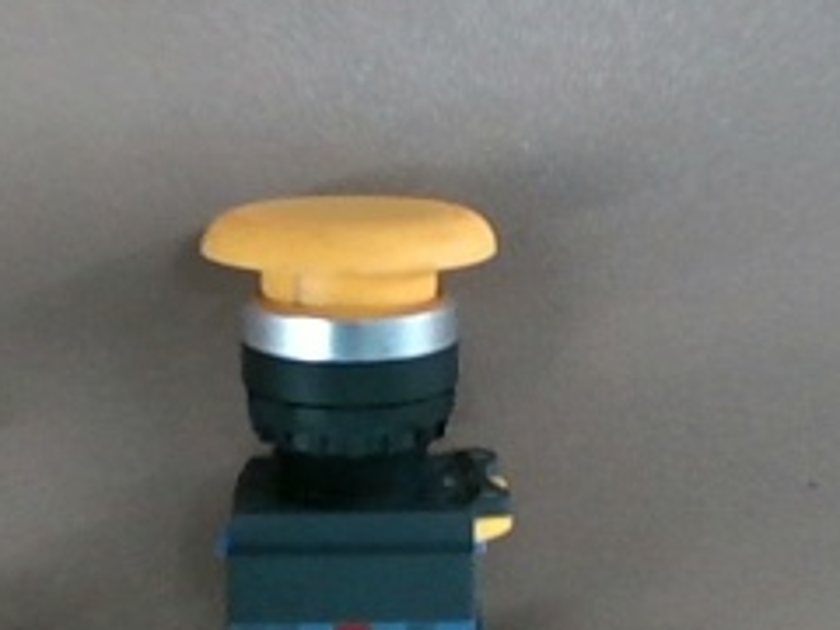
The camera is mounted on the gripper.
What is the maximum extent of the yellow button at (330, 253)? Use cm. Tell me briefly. Maybe 3.9 centimeters.
